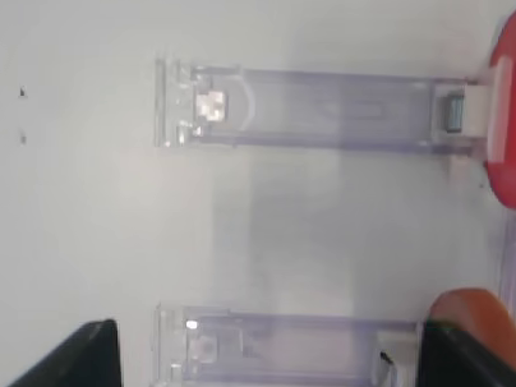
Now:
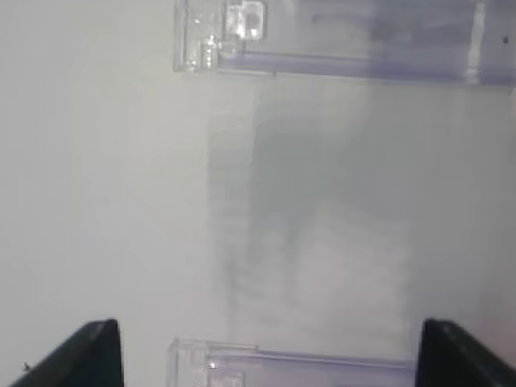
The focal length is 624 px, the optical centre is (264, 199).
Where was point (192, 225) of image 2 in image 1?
out of view
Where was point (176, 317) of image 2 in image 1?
[164, 38]
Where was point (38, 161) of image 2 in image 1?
out of view
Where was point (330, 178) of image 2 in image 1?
out of view
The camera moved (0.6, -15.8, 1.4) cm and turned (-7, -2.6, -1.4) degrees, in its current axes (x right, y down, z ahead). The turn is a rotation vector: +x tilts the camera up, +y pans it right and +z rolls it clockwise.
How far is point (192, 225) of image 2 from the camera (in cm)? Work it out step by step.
Match in image 1: out of view, so can't triangulate
Estimated depth ≈ 25.2 cm
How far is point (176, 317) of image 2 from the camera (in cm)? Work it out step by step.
Match in image 1: (164, 38)
Lens distortion: small
Without the rotation = (164, 38) rotated by (7, 2.6, 1.4) degrees = (194, -47)
Parallax in y = -47 − 317 = -364 px
Pixels from centre = -47 − 199 = -246 px
Depth = (focal length × move down − pixels from centre × move ahead) / parallax = (624 × (-15.8) − (-246) × 1.4) / (-364) = (-9859.2 − (-344.4)) / (-364) = -9514.8 / (-364) = 26.1 cm
